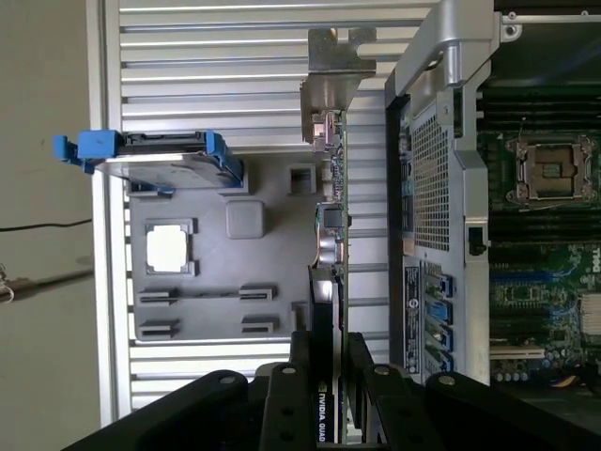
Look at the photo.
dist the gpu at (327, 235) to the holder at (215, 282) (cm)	28.2
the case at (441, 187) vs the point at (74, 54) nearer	case at (441, 187)
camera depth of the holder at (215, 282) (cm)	41.6
